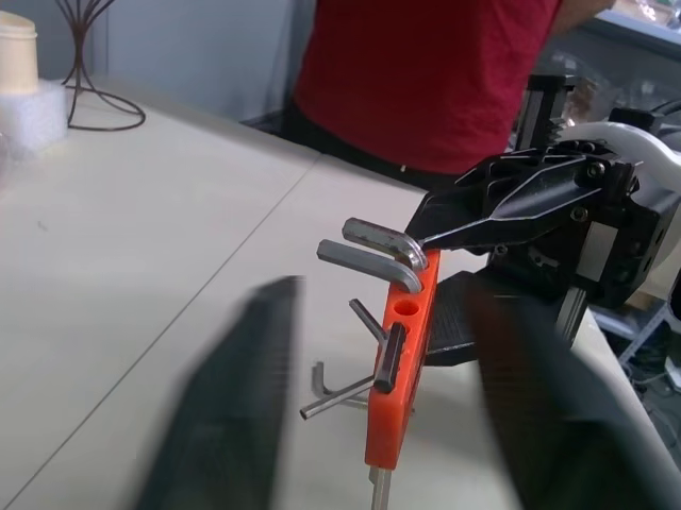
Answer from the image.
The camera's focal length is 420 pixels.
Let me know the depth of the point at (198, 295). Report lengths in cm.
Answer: 31.5 cm
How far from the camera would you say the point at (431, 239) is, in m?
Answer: 0.111 m
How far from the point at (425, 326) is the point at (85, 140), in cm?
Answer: 50.3 cm
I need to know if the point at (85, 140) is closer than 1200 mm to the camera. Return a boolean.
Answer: true
